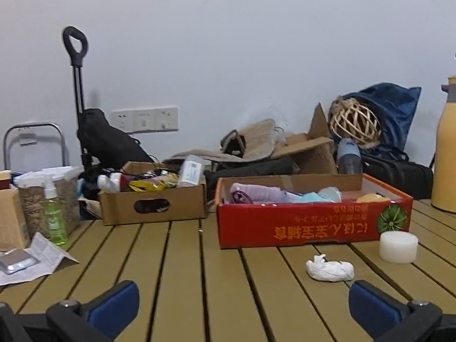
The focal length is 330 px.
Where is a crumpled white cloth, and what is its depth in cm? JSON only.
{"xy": [329, 268], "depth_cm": 39.7}
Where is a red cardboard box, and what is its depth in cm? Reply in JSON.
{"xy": [313, 224], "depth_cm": 49.7}
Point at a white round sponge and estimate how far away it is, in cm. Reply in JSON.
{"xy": [399, 247], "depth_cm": 42.1}
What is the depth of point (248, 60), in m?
1.152
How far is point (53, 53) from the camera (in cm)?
102.7
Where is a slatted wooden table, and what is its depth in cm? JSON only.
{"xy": [181, 283], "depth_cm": 40.4}
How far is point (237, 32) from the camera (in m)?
1.119
